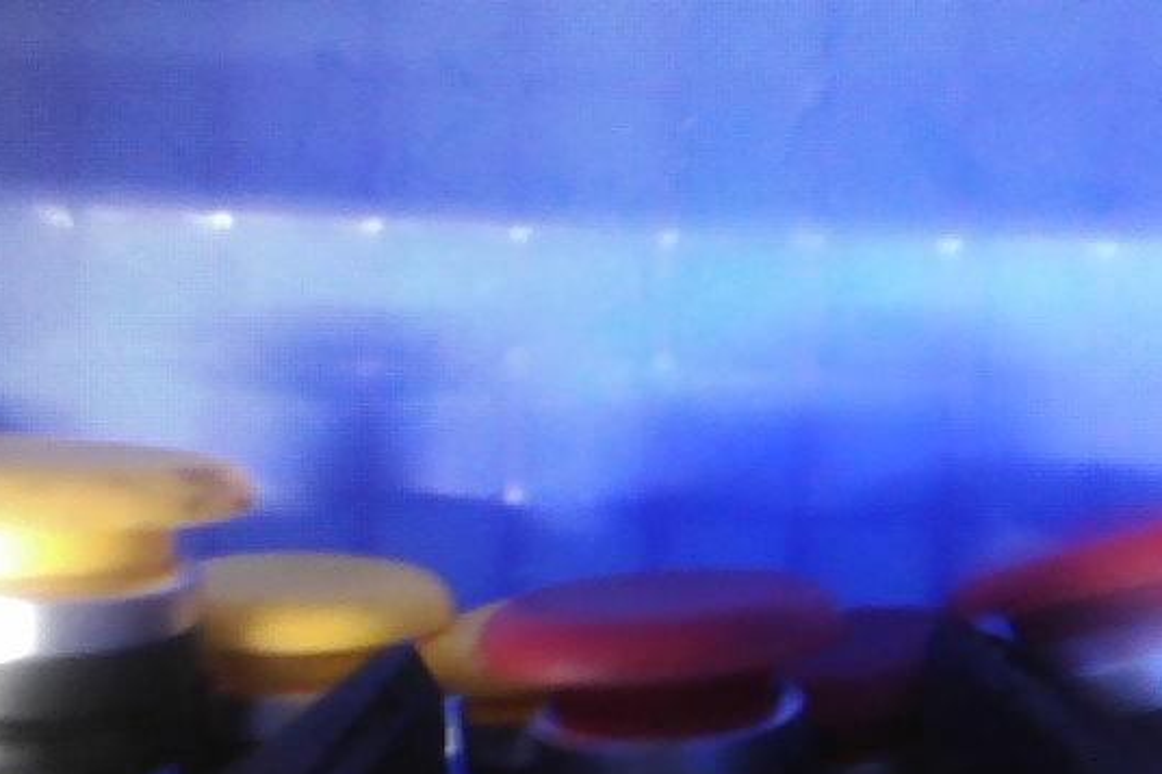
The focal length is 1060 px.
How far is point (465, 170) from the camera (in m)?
0.160
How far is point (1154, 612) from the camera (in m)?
0.111
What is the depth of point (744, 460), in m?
0.160
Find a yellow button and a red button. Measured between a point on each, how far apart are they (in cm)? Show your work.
Yellow button: at (293, 618), depth: about 12.6 cm
Red button: at (649, 651), depth: about 9.9 cm
Difference in the image plane: about 4.3 cm
Depth difference = 12.6 - 9.9 = 2.7 cm
Straight-line distance = sqrt(difference in the image plane^2 + depth difference^2) = sqrt(4.3^2 + 2.7^2) = 5.1 cm
